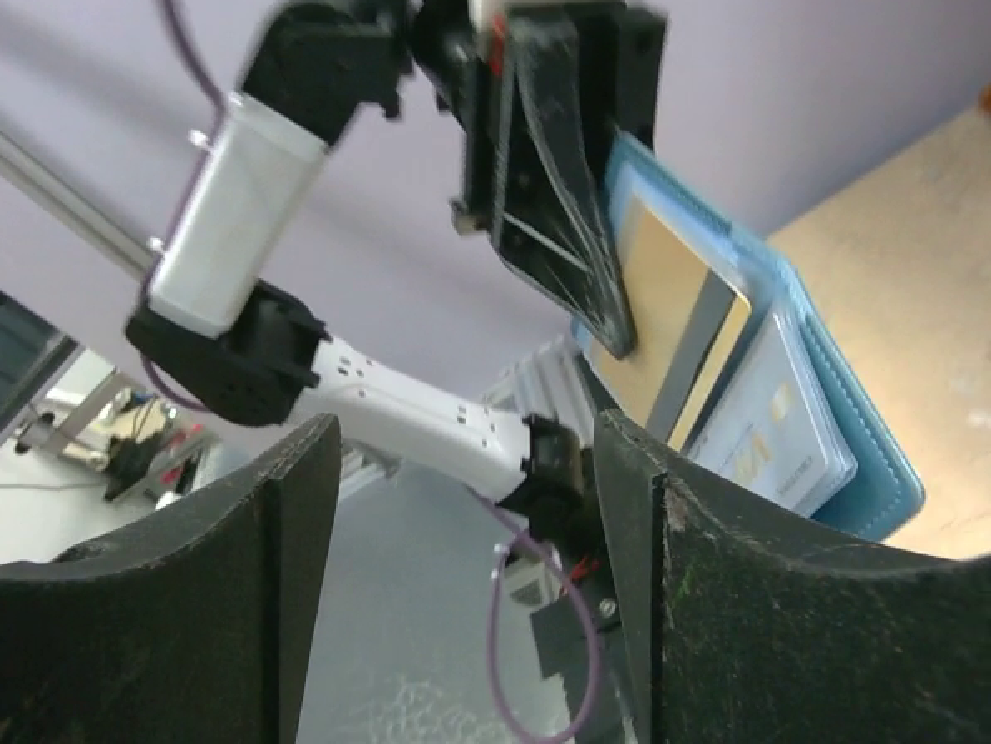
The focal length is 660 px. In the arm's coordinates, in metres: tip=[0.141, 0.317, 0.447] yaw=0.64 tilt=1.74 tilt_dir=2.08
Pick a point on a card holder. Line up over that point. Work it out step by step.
Card holder: at (882, 498)
Spot straight below the gripper: below the image
Offset right in the image ~ 0.068 m
Offset up in the image ~ -0.012 m (measured parallel to the ground, though from here the point appears above the landing spot)
Image right, in the arm's axes = (cos(yaw), sin(yaw)) = (cos(0.64), sin(0.64)) = (0.802, 0.597)
Image up, in the arm's axes = (-sin(yaw), cos(yaw)) = (-0.597, 0.802)
Move = offset right * image right + offset up * image up = 0.068 * (0.802, 0.597) + (-0.012) * (-0.597, 0.802) = (0.062, 0.031) m
New position = tip + move = (0.141, 0.317) + (0.062, 0.031) = (0.203, 0.348) m
Distance to move = sqrt(0.062**2 + 0.031**2) = 0.069 m
Lined up already (within 0.02 m)? 0.069 >= 0.02, so no
